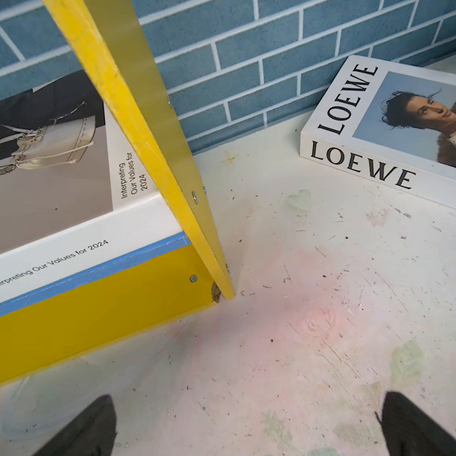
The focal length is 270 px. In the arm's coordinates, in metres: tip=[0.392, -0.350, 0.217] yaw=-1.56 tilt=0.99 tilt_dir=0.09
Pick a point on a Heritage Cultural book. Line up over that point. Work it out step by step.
Heritage Cultural book: at (15, 195)
Going straight down, the gripper lands at: (269, 412)
Offset right in the image: about -0.166 m
Offset up in the image: about 0.125 m
Image right, in the arm's axes = (cos(yaw), sin(yaw)) = (cos(-1.56), sin(-1.56)) = (0.011, -1.000)
Image up, in the arm's axes = (-sin(yaw), cos(yaw)) = (1.000, 0.011)
Move = offset right * image right + offset up * image up = -0.166 * (0.011, -1.000) + 0.125 * (1.000, 0.011) = (0.123, 0.167) m
Target = tip + move = (0.392, -0.350) + (0.123, 0.167) = (0.515, -0.183) m
Length of the move = sqrt(0.123^2 + 0.167^2) = 0.207 m
Lined up before moving (within 0.02 m)? 0.207 >= 0.02, so no
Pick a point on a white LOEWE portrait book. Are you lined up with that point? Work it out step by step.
White LOEWE portrait book: at (443, 136)
Going straight down, the gripper lands at: (269, 412)
Offset right in the image: about 0.234 m
Offset up in the image: about 0.282 m
Image right, in the arm's axes = (cos(yaw), sin(yaw)) = (cos(-1.56), sin(-1.56)) = (0.011, -1.000)
Image up, in the arm's axes = (-sin(yaw), cos(yaw)) = (1.000, 0.011)
Move = offset right * image right + offset up * image up = 0.234 * (0.011, -1.000) + 0.282 * (1.000, 0.011) = (0.285, -0.231) m
Target = tip + move = (0.392, -0.350) + (0.285, -0.231) = (0.677, -0.581) m
Length of the move = sqrt(0.285^2 + (-0.231)^2) = 0.367 m
Lined up (within 0.02 m)? 0.367 >= 0.02, so no
